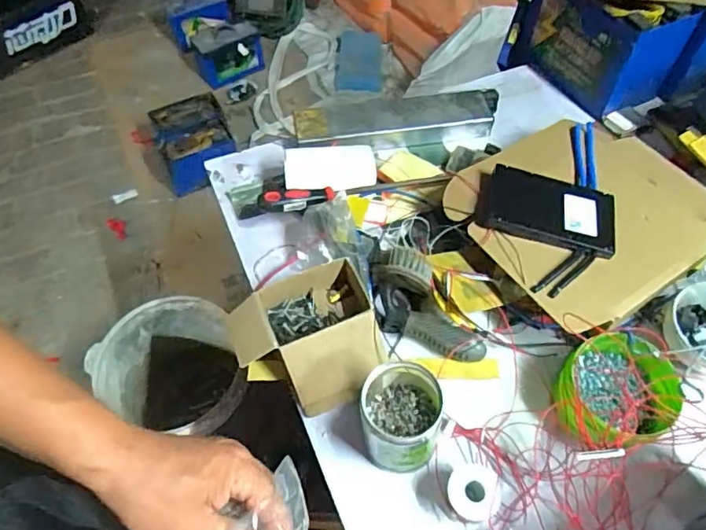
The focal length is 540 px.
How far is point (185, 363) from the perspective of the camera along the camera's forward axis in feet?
4.328

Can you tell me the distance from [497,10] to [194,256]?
1236 millimetres

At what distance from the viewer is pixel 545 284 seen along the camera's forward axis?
2.100 feet

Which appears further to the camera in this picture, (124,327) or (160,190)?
(160,190)

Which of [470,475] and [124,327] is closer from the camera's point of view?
[470,475]

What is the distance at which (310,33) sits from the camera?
7.000 feet

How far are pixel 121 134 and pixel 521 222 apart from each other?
1680mm

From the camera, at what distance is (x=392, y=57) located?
2.033 metres

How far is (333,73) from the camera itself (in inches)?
81.52

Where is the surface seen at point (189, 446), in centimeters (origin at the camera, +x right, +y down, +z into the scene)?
(-11.5, 12.8, 38.2)

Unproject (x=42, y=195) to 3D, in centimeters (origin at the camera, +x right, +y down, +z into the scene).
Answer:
(-104.8, -23.5, 182.4)

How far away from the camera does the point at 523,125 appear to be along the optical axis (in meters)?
0.904

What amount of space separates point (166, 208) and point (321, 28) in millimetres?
981

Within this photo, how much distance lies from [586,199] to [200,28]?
181.4 cm

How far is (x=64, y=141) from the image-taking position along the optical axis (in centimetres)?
196.0

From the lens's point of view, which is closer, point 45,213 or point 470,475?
point 470,475

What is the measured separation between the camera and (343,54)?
207.7 centimetres

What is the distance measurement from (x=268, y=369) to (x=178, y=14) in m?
1.874

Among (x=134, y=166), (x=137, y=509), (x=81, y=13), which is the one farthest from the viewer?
(x=81, y=13)

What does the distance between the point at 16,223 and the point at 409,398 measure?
1657 millimetres

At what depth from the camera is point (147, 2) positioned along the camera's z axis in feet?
7.818

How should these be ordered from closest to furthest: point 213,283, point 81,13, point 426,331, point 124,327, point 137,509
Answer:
point 137,509, point 426,331, point 124,327, point 213,283, point 81,13

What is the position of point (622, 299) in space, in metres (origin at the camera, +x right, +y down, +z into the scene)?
(0.313, 0.041, 0.629)
